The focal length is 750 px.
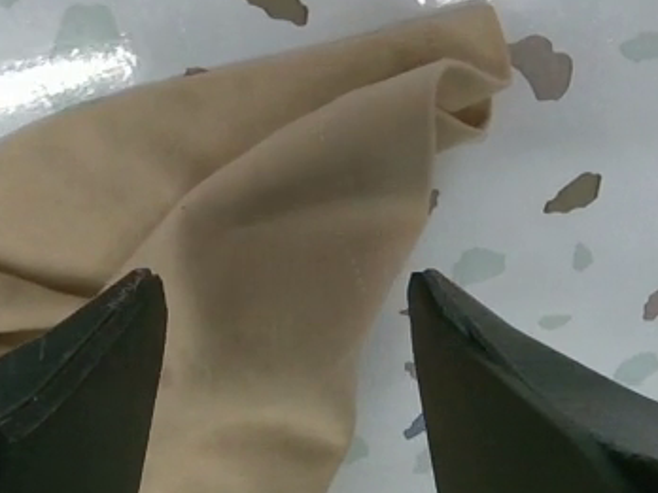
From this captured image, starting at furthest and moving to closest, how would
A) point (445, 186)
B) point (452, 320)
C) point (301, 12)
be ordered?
point (445, 186)
point (301, 12)
point (452, 320)

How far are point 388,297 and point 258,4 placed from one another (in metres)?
0.086

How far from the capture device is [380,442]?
0.766 ft

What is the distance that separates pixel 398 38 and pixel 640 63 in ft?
0.183

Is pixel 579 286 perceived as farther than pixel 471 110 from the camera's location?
Yes

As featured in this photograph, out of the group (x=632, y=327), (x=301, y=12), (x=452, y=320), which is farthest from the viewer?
(x=632, y=327)

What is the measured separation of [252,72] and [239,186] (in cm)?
2.6

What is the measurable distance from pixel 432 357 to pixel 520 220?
7.0 centimetres

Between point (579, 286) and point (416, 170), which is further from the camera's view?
point (579, 286)

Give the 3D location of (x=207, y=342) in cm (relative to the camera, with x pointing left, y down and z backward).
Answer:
(2.9, 2.3, -17.8)

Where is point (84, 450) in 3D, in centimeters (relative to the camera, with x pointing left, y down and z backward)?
(3.1, 2.6, -9.5)

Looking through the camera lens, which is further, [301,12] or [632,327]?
[632,327]

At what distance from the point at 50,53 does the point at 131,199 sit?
4.0cm

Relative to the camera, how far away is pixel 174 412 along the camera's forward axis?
183 mm

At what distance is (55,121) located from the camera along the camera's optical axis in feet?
0.565

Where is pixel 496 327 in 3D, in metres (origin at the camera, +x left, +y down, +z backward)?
(-0.025, 0.012, -0.114)

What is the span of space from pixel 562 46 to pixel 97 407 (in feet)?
0.412

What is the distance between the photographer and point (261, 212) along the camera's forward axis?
170 millimetres

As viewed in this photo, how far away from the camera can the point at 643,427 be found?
76mm

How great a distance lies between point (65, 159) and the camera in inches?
6.98

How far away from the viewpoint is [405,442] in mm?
234

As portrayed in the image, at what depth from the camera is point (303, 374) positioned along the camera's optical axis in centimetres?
18.3

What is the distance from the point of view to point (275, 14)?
0.161 m
